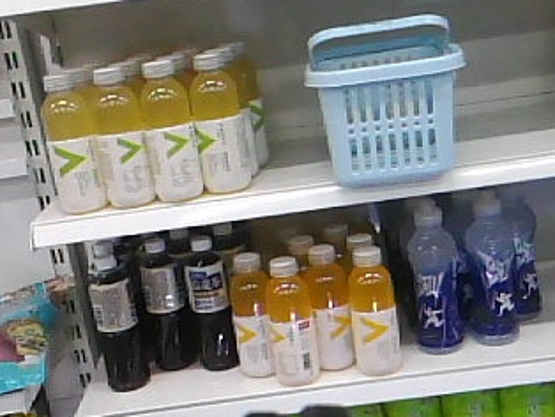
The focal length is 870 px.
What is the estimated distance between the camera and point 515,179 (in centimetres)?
105.5

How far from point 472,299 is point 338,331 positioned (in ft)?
0.68

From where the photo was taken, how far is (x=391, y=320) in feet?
3.68

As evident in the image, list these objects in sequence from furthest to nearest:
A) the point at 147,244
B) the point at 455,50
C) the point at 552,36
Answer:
1. the point at 552,36
2. the point at 147,244
3. the point at 455,50

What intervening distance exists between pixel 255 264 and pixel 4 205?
1.647 ft

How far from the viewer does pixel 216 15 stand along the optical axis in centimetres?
136.3

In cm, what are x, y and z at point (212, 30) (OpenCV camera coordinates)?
(-10.0, -27.5, 137.3)

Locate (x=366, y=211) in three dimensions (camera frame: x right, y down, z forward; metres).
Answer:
(0.134, 0.005, 1.309)

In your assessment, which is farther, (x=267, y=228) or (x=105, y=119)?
(x=267, y=228)

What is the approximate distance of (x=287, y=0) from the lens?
53.50 inches

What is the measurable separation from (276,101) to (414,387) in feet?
1.72

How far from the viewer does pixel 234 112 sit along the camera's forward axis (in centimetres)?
110.3

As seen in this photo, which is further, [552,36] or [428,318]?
[552,36]

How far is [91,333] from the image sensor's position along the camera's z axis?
4.200 ft

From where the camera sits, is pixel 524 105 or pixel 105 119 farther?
pixel 524 105

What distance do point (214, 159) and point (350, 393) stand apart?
1.160 ft

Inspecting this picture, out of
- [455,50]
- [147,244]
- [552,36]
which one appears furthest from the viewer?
[552,36]

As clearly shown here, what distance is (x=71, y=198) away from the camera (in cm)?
110.2

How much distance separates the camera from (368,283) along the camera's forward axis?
44.53 inches

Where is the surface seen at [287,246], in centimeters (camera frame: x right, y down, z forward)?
(1.3, 5.5, 123.8)

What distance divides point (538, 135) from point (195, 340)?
0.56m

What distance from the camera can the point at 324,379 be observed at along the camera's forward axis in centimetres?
115.9

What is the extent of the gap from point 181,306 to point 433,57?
19.69 inches
